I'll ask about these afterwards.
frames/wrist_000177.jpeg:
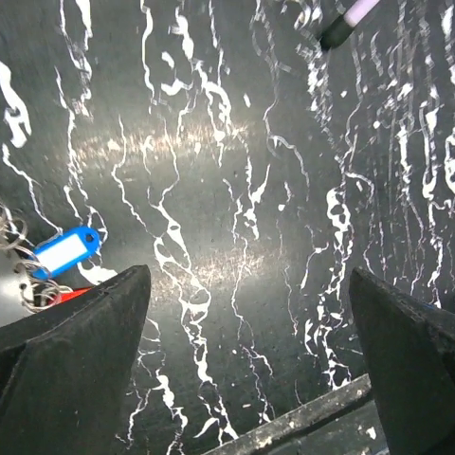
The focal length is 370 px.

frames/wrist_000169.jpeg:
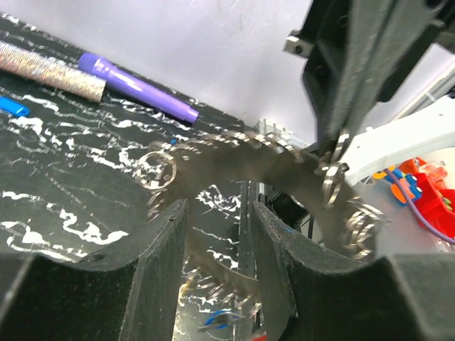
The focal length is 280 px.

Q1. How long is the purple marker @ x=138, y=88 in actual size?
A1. The estimated length of the purple marker @ x=138, y=88 is 0.234 metres.

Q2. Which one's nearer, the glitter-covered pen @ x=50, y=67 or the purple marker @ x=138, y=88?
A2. Between the purple marker @ x=138, y=88 and the glitter-covered pen @ x=50, y=67, the nearer to the camera turns out to be the glitter-covered pen.

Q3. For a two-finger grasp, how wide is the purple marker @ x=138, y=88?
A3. The real width of the purple marker @ x=138, y=88 is roughly 0.037 metres.

